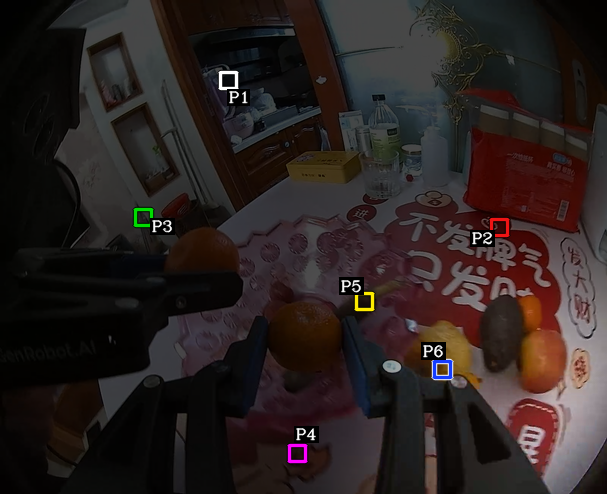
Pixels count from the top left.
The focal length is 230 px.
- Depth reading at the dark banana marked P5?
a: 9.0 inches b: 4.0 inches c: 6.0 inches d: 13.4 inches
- a
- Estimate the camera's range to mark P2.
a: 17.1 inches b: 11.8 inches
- b
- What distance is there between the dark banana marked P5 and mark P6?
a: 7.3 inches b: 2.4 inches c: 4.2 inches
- c
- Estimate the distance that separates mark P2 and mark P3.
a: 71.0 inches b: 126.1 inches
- a
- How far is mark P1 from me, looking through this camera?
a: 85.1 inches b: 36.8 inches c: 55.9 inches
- c
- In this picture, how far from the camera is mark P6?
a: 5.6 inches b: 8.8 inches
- a
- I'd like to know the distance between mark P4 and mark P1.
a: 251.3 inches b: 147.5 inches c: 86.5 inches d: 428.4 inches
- c
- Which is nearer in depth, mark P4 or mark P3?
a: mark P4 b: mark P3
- a
